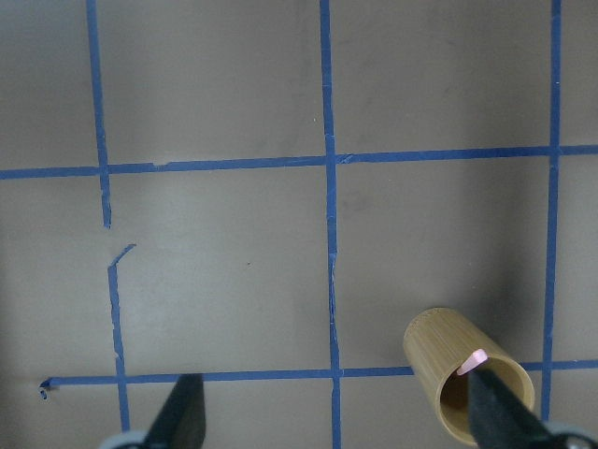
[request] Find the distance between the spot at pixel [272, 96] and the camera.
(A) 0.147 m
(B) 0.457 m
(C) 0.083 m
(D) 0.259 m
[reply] B
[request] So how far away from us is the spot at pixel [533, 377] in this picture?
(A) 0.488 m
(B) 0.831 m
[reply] A
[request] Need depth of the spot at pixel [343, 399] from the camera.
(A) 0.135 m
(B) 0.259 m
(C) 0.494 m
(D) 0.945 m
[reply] C
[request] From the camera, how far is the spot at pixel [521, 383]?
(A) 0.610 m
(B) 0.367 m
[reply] B
